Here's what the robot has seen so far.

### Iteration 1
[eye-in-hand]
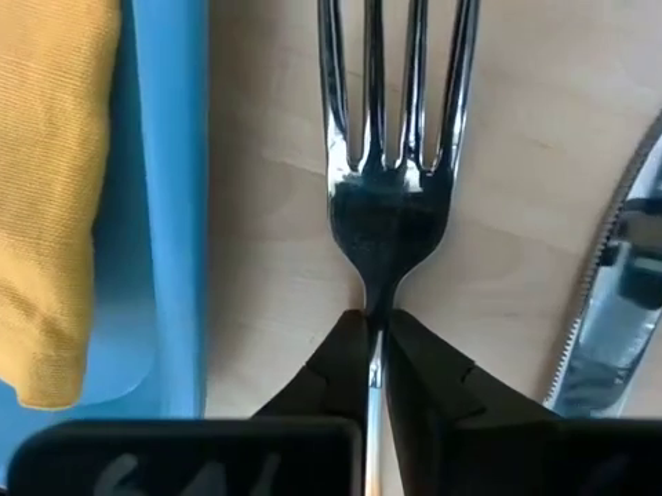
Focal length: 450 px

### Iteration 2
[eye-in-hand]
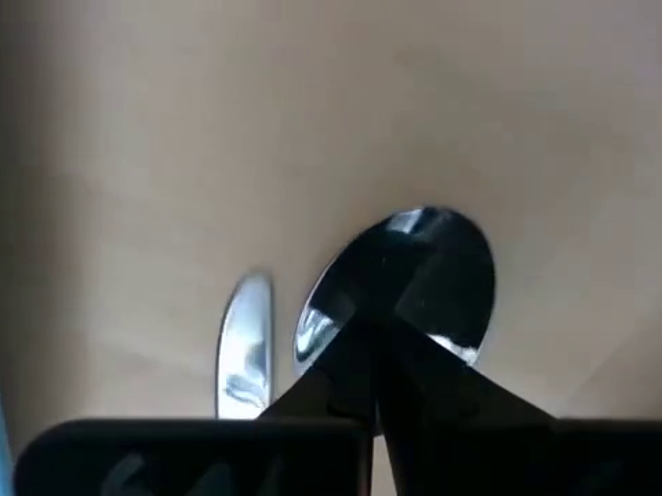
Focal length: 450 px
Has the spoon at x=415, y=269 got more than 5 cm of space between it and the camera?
Yes
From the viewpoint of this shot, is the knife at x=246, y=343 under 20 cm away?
Yes
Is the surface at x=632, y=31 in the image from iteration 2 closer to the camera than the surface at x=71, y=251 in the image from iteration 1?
Yes
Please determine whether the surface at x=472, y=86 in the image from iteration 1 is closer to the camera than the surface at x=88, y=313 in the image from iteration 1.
Yes
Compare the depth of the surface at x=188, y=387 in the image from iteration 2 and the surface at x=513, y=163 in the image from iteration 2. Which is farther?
surface at x=188, y=387 in the image from iteration 2
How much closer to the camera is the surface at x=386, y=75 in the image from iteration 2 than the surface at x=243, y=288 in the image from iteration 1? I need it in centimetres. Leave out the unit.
3.4
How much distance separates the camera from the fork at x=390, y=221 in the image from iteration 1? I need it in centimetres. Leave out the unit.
9.2
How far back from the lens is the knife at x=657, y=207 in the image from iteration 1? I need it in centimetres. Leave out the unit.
8.3
